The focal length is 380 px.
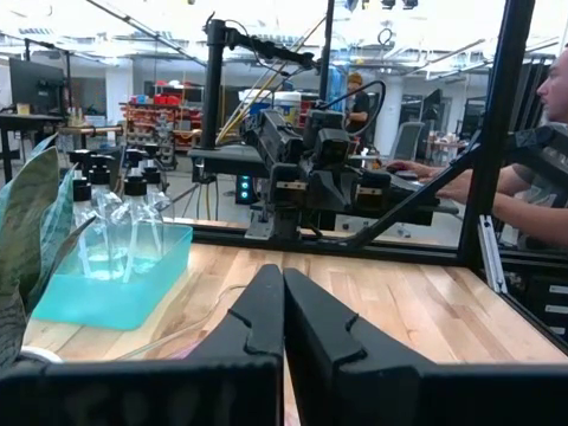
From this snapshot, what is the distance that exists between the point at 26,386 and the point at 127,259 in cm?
53.1

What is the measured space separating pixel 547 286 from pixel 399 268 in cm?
29.6

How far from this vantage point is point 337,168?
59.9 cm

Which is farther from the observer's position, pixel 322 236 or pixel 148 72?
pixel 148 72

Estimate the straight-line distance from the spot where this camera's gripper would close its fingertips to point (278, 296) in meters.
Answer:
0.027

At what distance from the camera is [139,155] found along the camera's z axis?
1.653 ft

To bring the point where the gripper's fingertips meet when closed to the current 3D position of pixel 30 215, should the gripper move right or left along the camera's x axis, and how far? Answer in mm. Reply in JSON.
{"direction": "left", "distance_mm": 138}

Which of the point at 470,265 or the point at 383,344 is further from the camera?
the point at 470,265

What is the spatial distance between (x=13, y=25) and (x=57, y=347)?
15.648ft

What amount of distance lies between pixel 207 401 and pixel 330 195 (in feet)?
1.833

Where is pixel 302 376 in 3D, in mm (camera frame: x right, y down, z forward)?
(4, 34, 81)

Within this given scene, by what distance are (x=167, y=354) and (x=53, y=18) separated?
4700 mm

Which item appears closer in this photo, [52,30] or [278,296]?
[278,296]

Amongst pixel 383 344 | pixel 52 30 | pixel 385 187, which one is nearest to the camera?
pixel 383 344

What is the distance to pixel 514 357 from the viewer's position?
473 mm

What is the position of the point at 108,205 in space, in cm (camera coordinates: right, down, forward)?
(-24.4, -1.1, 51.2)

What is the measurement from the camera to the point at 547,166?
2.318 ft

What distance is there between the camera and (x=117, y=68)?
13.470 ft

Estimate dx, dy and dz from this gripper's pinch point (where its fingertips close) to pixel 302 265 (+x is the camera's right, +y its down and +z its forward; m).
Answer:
(0.031, 0.076, 0.596)

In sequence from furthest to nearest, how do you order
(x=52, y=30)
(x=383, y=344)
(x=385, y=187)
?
1. (x=52, y=30)
2. (x=385, y=187)
3. (x=383, y=344)

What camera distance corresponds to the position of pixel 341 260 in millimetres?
737

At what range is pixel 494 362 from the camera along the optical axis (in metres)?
0.460

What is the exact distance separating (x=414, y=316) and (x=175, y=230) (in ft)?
1.264

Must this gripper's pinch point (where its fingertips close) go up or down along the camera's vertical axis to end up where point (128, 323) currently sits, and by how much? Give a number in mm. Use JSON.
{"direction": "down", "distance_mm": 121}

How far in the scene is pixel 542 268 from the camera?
29.77 inches

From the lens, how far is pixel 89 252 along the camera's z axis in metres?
0.499

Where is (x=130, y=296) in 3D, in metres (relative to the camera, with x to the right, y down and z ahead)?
(-0.192, 0.104, 0.462)
